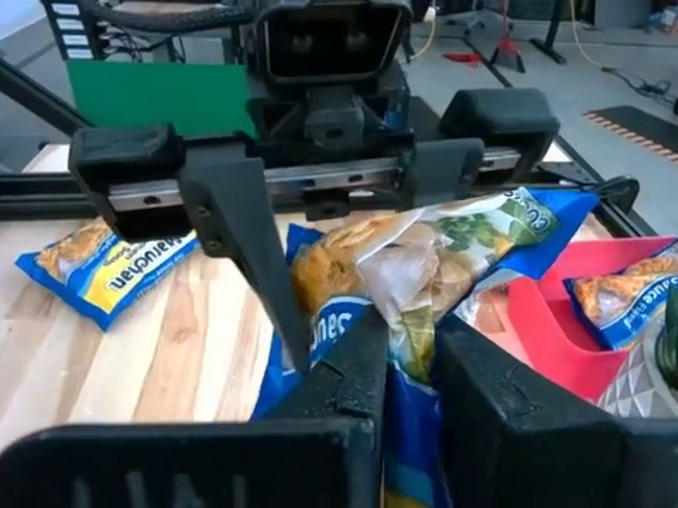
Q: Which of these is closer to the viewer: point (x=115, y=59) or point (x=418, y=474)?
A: I'd say point (x=418, y=474).
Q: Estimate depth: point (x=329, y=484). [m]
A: That's 0.04 m.
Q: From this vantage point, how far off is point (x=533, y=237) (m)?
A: Estimated at 0.11 m.
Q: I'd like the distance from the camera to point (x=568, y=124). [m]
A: 2.99 m from the camera.
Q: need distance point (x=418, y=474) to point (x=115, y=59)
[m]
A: It's about 1.80 m.
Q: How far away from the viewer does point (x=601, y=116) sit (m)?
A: Its depth is about 3.14 m.
